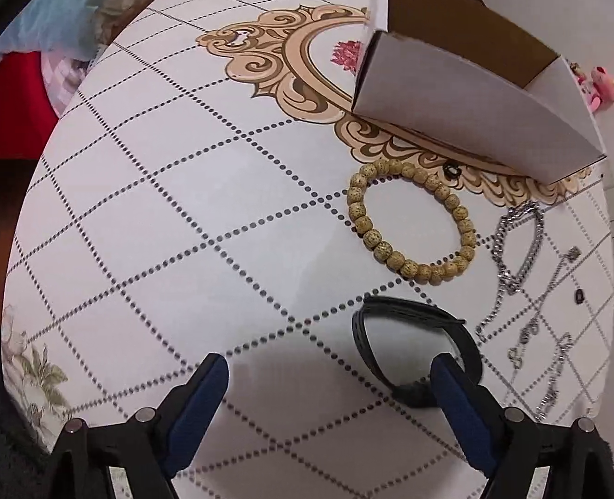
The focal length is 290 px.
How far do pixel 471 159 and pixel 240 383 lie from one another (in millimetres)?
181

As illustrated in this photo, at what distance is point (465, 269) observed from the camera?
138 millimetres

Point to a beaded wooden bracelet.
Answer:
(407, 220)

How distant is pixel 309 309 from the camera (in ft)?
0.42

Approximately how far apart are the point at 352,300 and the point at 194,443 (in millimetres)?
92

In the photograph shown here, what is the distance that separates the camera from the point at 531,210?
15.2 centimetres

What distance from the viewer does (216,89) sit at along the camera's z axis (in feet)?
0.50

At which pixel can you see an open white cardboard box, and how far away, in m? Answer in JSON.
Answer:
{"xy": [469, 97], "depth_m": 0.105}

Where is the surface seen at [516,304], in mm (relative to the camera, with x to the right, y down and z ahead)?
(127, 30, 136)

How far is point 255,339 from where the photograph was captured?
123 mm

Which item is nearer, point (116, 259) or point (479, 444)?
point (479, 444)

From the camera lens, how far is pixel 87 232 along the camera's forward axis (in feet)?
0.42

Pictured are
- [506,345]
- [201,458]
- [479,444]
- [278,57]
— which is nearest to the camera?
[479,444]

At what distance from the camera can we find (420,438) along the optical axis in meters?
0.12

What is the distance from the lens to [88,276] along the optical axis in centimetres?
12.2

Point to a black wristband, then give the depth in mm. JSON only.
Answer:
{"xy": [419, 352], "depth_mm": 126}

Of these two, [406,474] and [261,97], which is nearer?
[406,474]

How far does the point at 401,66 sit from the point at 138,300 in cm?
16.4

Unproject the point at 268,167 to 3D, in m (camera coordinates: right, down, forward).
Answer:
(-0.020, -0.042, 0.142)

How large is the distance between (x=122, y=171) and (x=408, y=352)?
185 mm
